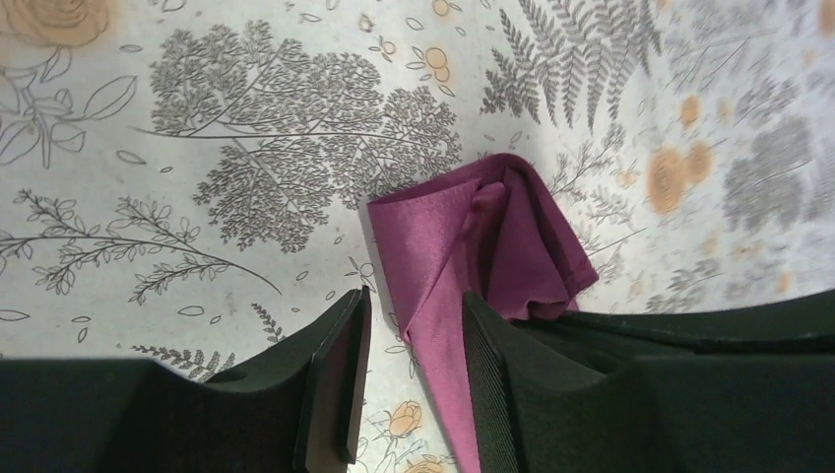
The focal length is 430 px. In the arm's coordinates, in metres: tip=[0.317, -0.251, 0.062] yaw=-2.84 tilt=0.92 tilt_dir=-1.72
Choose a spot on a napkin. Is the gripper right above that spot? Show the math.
Napkin: pixel (474, 234)
Spot straight below the gripper: (359, 275)
Gap right in the image ≈ 0.053 m
Gap up in the image ≈ 0.018 m
Image right, in the arm's axes = (cos(yaw), sin(yaw)) = (cos(-2.84), sin(-2.84)) = (-0.955, -0.297)
Image up, in the arm's axes = (-sin(yaw), cos(yaw)) = (0.297, -0.955)
Move = gap right × image right + gap up × image up = 0.053 × (-0.955, -0.297) + 0.018 × (0.297, -0.955) = (-0.045, -0.033) m
Goal = tip + move = (0.317, -0.251) + (-0.045, -0.033) = (0.272, -0.284) m
Distance to move = √((-0.045)² + (-0.033)²) = 0.056 m
Lined up (within 0.02 m)? 0.056 ≥ 0.02, so no
